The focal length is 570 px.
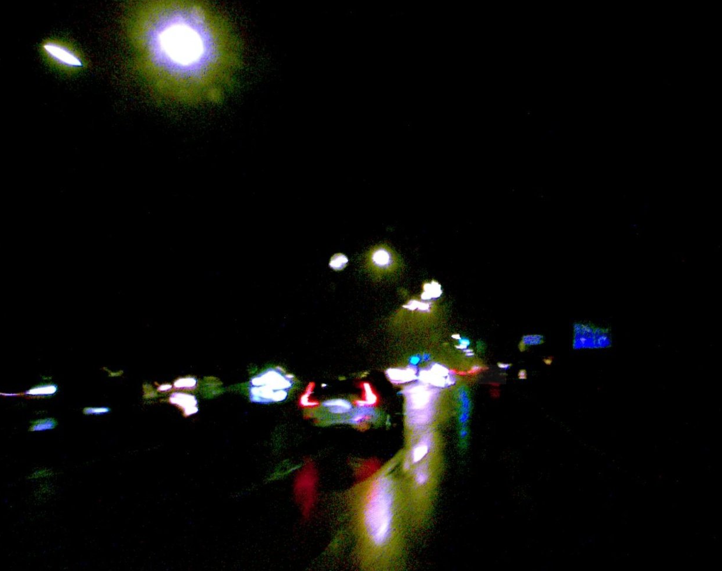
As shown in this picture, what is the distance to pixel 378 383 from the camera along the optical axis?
11.1 meters

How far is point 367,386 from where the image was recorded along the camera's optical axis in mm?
11280

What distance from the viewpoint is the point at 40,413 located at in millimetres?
19419

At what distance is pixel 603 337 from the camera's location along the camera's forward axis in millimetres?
17262

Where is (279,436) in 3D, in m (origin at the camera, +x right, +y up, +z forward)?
(-1.78, -3.36, 12.70)

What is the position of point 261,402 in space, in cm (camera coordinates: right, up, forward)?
(-388, -464, 2280)

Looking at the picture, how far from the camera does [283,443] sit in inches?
444

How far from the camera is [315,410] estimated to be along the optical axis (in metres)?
11.1

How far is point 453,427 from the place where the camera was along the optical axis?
14406mm

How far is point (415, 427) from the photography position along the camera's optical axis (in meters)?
14.1

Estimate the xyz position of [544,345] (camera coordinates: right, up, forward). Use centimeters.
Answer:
(2213, -710, 6574)

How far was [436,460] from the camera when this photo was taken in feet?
29.6

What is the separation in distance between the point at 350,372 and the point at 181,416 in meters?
6.82
